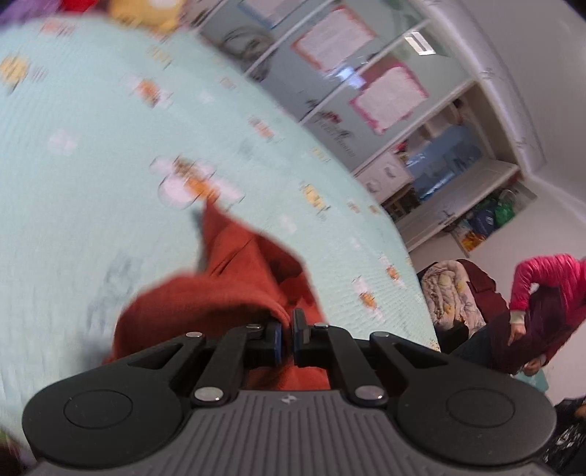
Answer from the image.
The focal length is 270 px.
### Estimate the true distance between the spot at x=308, y=434 and the pale green bedspread located at x=92, y=147. Roughly is fine.
Approximately 0.4 m

### The spot at x=470, y=287: less than 0.6 m from camera?
No

### Estimate the camera's range to the pale green bedspread located at x=92, y=147. Roughly is fine.
Approximately 0.3 m

### Say how far the spot at x=264, y=348 is from the spot at x=470, y=287. Roughly is fine.
Approximately 1.9 m

### Would you say the spot at x=308, y=434 or the spot at x=391, y=181 is farther from the camera?
The spot at x=391, y=181

### How much extra depth does the spot at x=485, y=211 have over the spot at x=264, y=348? Roughly is fine.
Approximately 2.3 m

### Compute the depth of the spot at x=380, y=154 in camera coordinates. Roughly is fine.
Approximately 2.3 m

### At what distance from the camera does the spot at x=458, y=144 appear? Roughly is fine.
Approximately 2.6 m

